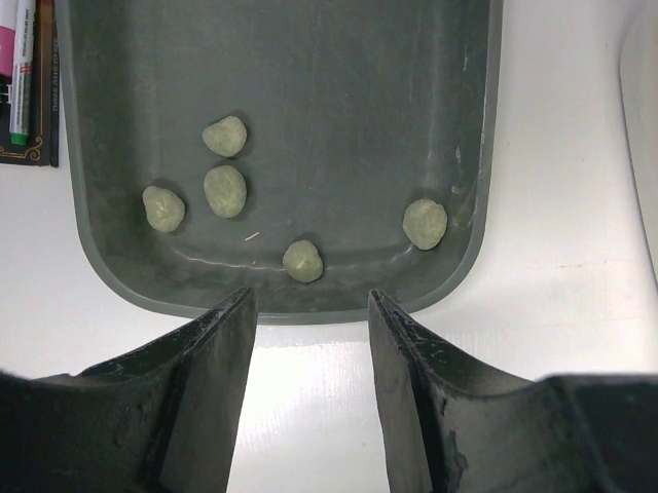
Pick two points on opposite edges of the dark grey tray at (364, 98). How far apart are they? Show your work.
True size ≈ 25.6 cm
Edges: (71, 161), (490, 161)
Size in the image = 490 - 71 = 419 px
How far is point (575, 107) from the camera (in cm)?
30.2
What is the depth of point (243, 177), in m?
0.30
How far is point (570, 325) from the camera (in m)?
0.33
